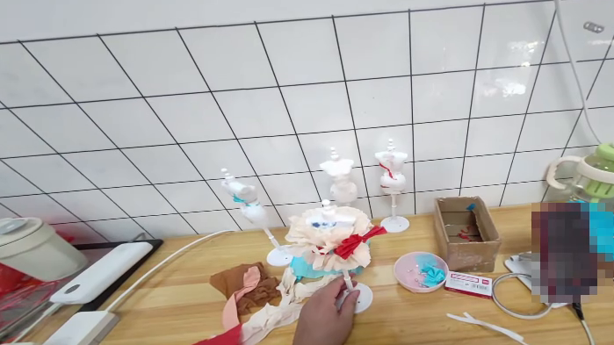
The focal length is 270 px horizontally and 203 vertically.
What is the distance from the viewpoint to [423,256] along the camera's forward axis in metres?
0.440

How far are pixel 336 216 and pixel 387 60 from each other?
30.7cm

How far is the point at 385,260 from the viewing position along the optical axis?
1.589 feet

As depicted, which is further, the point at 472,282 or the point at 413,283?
the point at 413,283

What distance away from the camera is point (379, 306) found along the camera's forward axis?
1.314ft

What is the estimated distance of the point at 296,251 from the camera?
1.009 ft

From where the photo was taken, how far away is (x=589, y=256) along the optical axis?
0.928 ft

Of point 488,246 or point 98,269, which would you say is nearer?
point 488,246

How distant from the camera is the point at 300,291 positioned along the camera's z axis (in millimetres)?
461

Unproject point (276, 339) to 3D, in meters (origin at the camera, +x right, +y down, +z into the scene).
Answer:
(-0.040, 0.321, 0.405)

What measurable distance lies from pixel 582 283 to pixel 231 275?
21.75 inches

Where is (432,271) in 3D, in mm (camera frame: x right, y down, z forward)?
(210, 224, 414)

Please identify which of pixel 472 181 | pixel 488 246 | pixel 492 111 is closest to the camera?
pixel 488 246

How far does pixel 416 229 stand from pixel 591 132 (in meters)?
0.415

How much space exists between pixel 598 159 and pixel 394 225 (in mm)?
416

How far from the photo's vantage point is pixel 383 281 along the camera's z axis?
440mm

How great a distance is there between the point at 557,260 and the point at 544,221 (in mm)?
75

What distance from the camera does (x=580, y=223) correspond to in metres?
0.293

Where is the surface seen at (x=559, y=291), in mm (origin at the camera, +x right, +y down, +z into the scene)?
(357, 228, 300)

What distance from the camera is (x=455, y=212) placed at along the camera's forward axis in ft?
1.609

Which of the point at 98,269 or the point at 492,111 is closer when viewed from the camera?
the point at 492,111

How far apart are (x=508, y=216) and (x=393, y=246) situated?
301 mm

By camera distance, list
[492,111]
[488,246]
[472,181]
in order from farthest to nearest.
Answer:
[472,181] > [492,111] > [488,246]
